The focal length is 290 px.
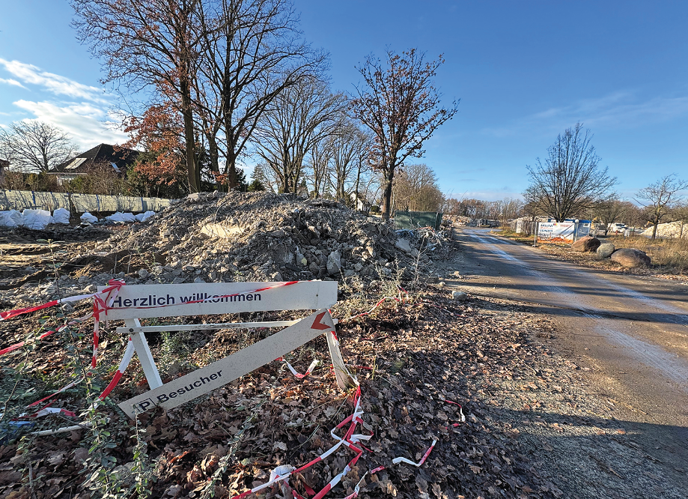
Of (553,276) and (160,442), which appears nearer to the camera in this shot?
(160,442)

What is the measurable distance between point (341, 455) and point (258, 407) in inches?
30.6

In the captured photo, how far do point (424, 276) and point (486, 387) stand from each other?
513 centimetres

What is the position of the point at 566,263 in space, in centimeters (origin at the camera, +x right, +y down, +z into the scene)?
(958, 60, 1245)

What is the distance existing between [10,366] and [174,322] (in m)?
1.81

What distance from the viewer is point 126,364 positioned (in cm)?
257

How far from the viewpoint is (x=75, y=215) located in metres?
21.2

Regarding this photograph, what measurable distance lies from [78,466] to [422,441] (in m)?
2.54

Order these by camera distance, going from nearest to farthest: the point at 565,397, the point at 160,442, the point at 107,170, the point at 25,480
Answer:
the point at 25,480, the point at 160,442, the point at 565,397, the point at 107,170

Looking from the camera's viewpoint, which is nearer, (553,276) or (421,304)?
(421,304)

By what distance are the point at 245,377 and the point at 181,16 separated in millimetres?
16808

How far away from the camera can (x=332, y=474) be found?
203 centimetres

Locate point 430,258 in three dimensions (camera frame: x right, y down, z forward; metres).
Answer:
(3.58, 0.35, 11.90)

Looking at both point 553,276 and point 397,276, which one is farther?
point 553,276

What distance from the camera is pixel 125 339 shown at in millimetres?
3973

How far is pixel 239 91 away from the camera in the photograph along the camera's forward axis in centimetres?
1612

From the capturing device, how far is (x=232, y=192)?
37.1ft

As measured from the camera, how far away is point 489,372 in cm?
390

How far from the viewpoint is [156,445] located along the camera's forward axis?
219 cm

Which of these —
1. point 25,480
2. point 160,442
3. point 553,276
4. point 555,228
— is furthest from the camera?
point 555,228

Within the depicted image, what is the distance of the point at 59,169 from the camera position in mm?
39969

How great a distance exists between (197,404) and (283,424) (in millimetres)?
844

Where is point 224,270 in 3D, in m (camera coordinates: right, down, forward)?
(-2.65, 0.46, 6.43)
